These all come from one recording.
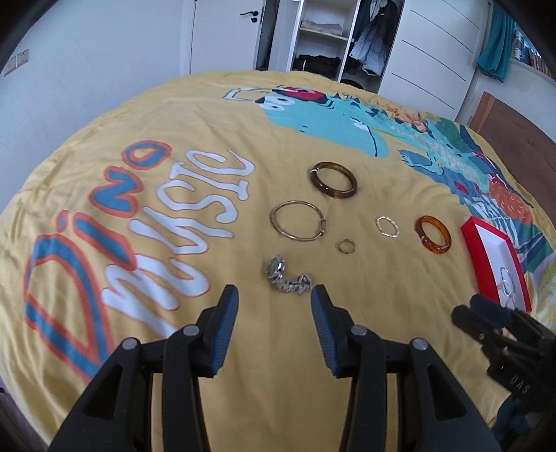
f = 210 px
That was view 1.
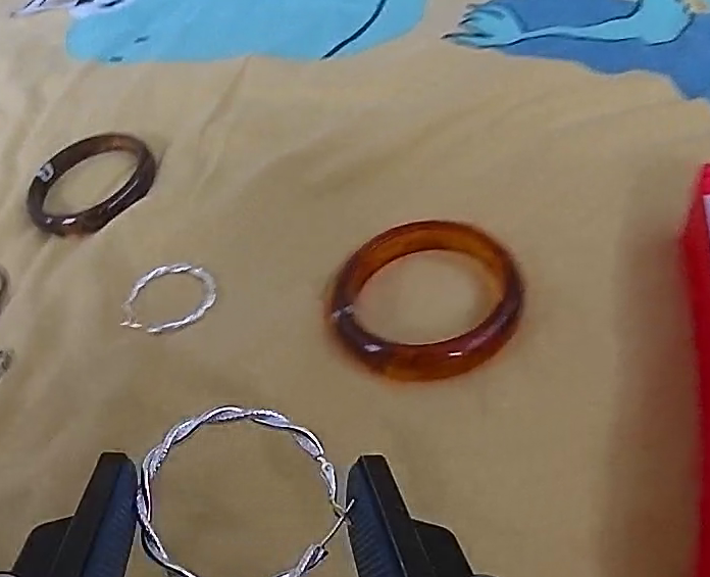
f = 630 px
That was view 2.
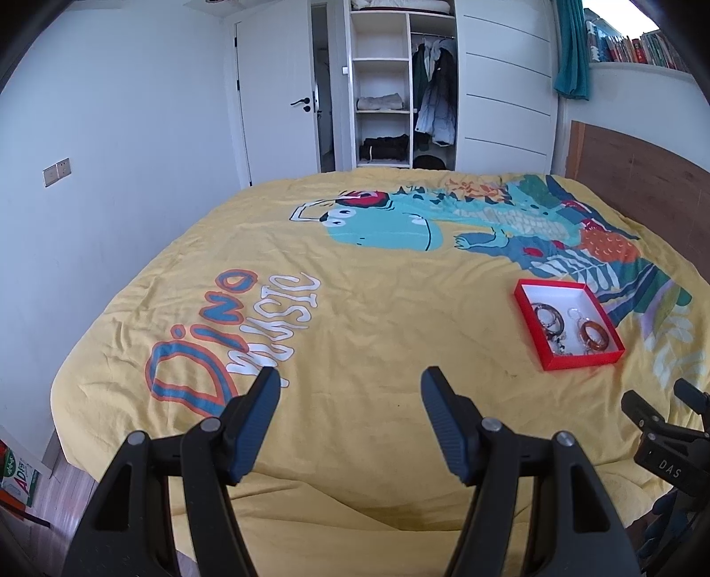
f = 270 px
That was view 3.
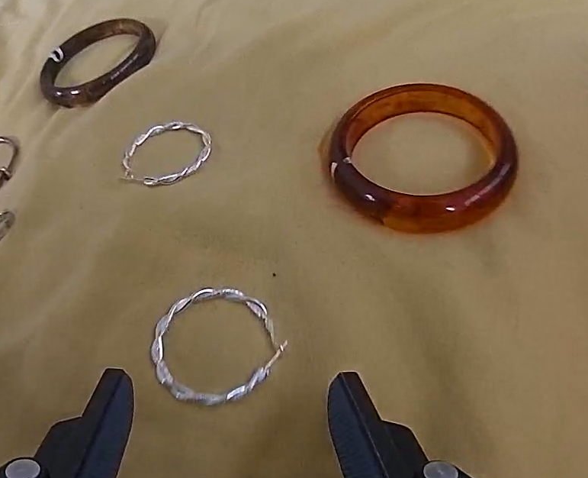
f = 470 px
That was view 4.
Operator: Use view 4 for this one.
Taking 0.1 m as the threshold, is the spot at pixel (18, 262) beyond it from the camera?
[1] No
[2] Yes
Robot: [2] Yes
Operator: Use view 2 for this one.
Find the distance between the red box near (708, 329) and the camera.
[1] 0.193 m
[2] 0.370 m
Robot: [1] 0.193 m
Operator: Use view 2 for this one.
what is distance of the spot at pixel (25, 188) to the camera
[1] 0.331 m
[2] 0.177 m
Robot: [1] 0.331 m
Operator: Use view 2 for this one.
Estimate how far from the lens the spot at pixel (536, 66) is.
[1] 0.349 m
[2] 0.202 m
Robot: [1] 0.349 m
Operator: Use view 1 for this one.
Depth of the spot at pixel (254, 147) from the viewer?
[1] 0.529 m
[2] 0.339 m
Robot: [2] 0.339 m
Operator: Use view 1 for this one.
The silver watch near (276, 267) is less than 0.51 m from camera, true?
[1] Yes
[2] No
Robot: [1] Yes
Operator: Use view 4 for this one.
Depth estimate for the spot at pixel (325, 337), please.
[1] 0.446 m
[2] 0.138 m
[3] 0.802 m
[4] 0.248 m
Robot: [2] 0.138 m
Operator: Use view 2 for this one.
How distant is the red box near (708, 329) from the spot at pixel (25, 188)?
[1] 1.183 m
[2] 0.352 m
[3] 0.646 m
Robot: [2] 0.352 m
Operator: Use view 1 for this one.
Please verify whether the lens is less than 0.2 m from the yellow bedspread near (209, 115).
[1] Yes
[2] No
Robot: [2] No
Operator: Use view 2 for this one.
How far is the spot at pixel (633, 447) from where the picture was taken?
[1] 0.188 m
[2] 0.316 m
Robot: [1] 0.188 m
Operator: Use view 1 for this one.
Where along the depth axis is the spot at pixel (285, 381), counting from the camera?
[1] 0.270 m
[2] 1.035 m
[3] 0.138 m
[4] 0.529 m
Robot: [3] 0.138 m
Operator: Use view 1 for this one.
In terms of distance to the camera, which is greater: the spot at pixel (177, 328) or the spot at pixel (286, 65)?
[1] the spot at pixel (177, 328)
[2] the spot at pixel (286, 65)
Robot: [2] the spot at pixel (286, 65)
